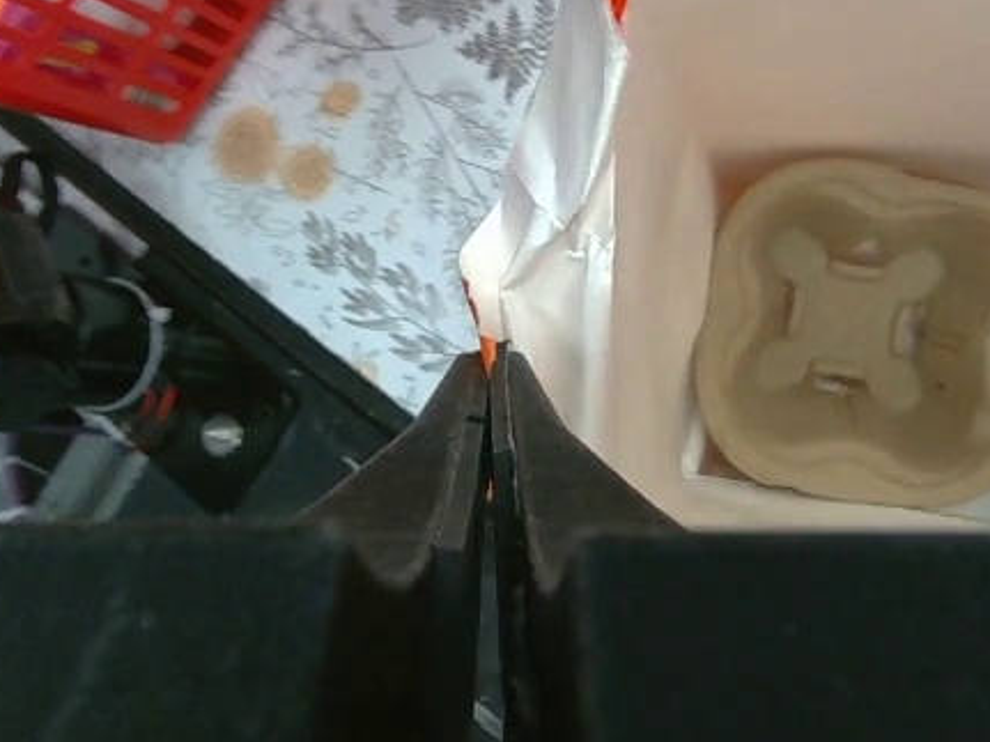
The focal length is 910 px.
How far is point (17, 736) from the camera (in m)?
0.03
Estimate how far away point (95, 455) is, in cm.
45.3
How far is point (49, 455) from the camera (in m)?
0.46
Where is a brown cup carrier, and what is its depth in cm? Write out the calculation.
Pixel: (903, 352)
Edges: (959, 501), (989, 197)
Apparent size = sqrt((989 - 959)**2 + (501 - 197)**2) = 305 px
Actual size ~ 9.0 cm
Depth = focal length * actual size / apparent size = 910 * 9.0 / 305 = 26.9 cm
